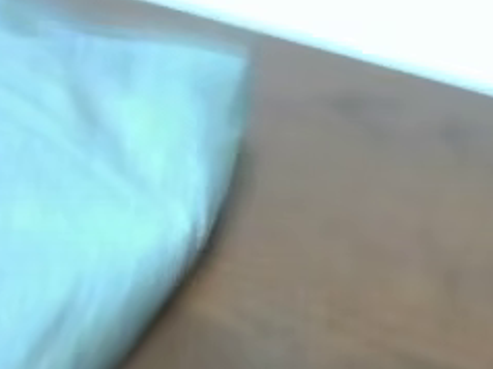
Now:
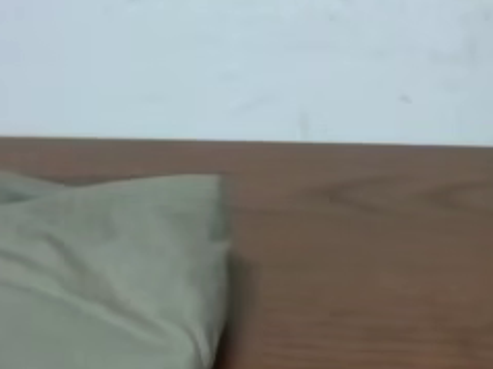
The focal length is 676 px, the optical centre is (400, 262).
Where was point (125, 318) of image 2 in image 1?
[127, 180]
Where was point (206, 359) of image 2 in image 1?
[199, 240]
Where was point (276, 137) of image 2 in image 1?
[298, 36]
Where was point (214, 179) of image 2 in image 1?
[240, 63]
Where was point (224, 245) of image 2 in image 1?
[238, 131]
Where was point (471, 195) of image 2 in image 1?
[480, 142]
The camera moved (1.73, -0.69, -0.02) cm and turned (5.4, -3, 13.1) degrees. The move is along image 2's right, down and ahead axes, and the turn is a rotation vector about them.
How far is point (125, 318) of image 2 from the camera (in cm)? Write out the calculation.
In image 1: (127, 180)
Lens distortion: small
Without the rotation = (127, 180) rotated by (-5.4, 3, -13.1) degrees = (164, 303)
Shift in x = 164 - 125 = 39 px
Pixels from centre = 164 - 400 = -236 px
Depth = (focal length * move right - pixels from centre * move ahead) / shift = (676 * 1.73 - (-236) * (-0.02)) / 39 = (1169.48 - 4.72) / 39 = 1164.76 / 39 = 29.9 cm
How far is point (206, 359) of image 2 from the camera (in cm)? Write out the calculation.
In image 1: (199, 240)
Lens distortion: small
Without the rotation = (199, 240) rotated by (-5.4, 3, -13.1) degrees = (243, 345)
Shift in x = 243 - 206 = 37 px
Pixels from centre = 243 - 400 = -157 px
Depth = (focal length * move right - pixels from centre * move ahead) / shift = (676 * 1.73 - (-157) * (-0.02)) / 37 = (1169.48 - 3.14) / 37 = 1166.34 / 37 = 31.5 cm
